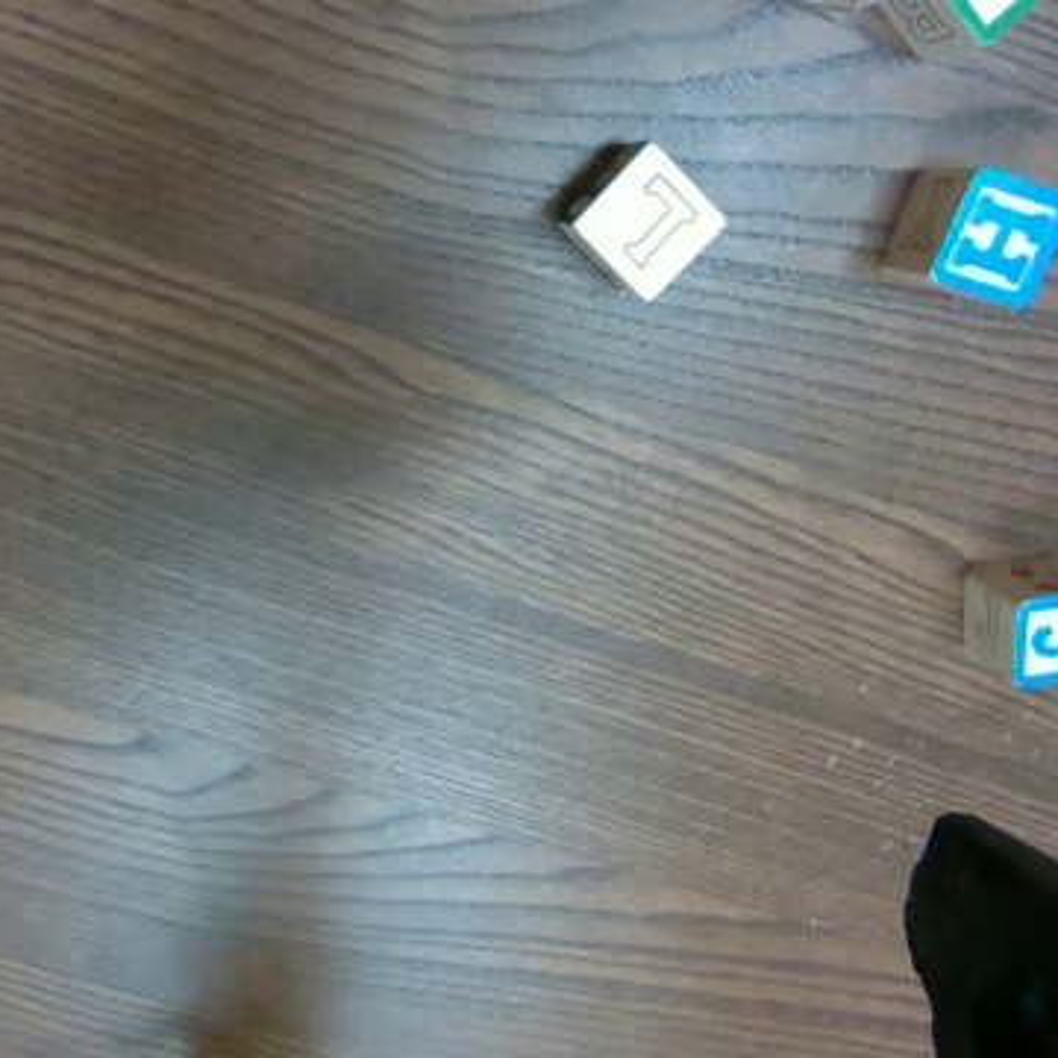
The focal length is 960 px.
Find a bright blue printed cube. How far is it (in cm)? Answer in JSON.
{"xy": [983, 221], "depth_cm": 25.1}
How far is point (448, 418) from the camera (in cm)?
30.3
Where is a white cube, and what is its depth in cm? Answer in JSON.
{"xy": [645, 221], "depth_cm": 25.3}
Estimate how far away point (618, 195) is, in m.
0.25
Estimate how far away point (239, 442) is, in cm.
30.5
